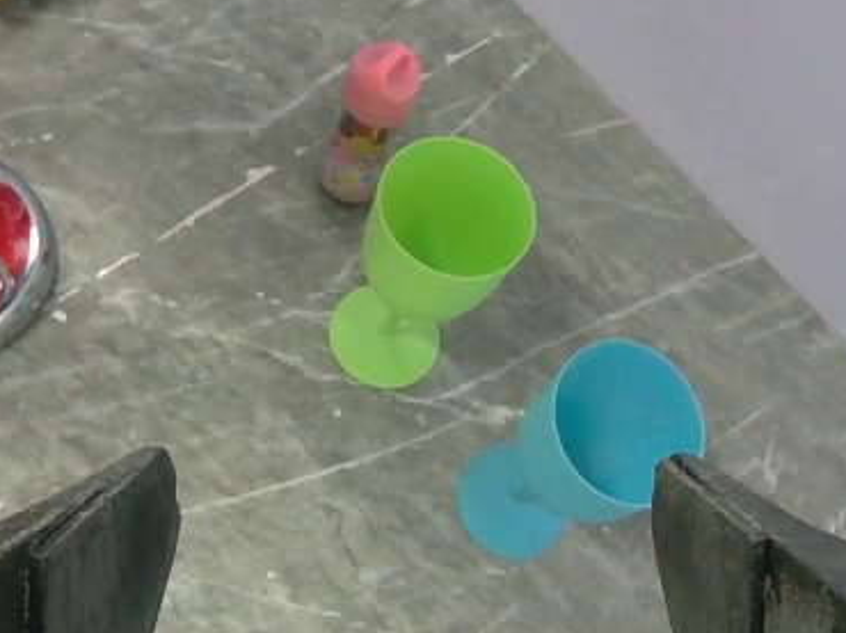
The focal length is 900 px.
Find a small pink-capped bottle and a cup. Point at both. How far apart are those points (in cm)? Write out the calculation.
Small pink-capped bottle: pixel (382, 81), depth ≈ 51.5 cm
Cup: pixel (456, 218), depth ≈ 50.5 cm
Gap across the image ≈ 9.1 cm
Depth gap = 51.5 - 50.5 = 1.0 cm
Distance = √(gap across the image² + depth gap²) = √(9.1² + 1.0²) = 9.2 cm
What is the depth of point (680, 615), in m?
0.136
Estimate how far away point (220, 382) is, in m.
0.554
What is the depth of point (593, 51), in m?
0.722
